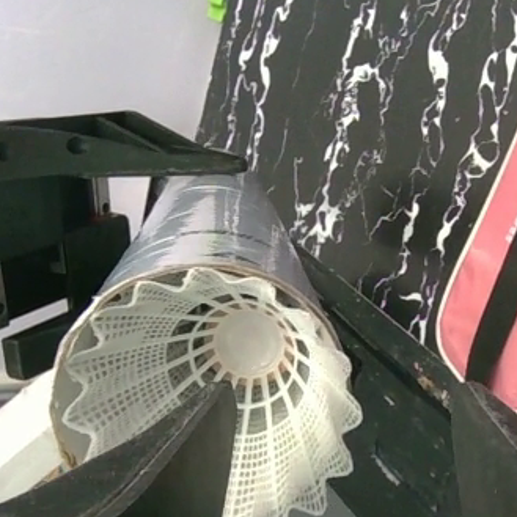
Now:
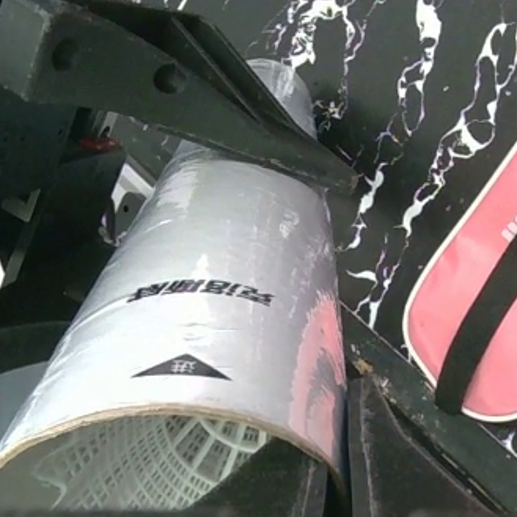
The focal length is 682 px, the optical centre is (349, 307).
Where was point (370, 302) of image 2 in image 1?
[419, 321]
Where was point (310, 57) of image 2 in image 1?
[356, 116]
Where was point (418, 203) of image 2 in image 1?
[447, 225]
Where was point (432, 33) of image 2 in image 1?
[442, 74]
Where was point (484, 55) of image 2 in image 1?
[483, 84]
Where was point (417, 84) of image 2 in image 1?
[435, 120]
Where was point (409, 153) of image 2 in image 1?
[435, 182]
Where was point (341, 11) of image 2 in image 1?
[374, 72]
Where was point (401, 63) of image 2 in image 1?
[422, 105]
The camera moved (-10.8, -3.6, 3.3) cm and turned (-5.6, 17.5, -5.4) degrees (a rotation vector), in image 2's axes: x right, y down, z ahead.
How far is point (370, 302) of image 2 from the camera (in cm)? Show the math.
Same point in image 1: (419, 321)
Lens distortion: small
With the camera's turn undone = (419, 321) rotated by (5.6, -17.5, 5.4) degrees = (210, 250)
Shift in x = 210 - 370 = -160 px
Pixels from centre = 210 - 349 = -139 px
Depth = (focal length * move right - pixels from centre * move ahead) / shift = (682 * (-10.8) - (-139) * 3.3) / (-160) = (-7365.6 - (-458.7)) / (-160) = -6906.9 / (-160) = 43.2 cm
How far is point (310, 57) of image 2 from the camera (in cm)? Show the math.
Same point in image 1: (356, 116)
Lens distortion: small
With the camera's turn undone = (356, 116) rotated by (5.6, -17.5, 5.4) degrees = (162, 23)
Shift in x = 162 - 310 = -148 px
Pixels from centre = 162 - 349 = -187 px
Depth = (focal length * move right - pixels from centre * move ahead) / shift = (682 * (-10.8) - (-187) * 3.3) / (-148) = (-7365.6 - (-617.1)) / (-148) = -6748.5 / (-148) = 45.6 cm
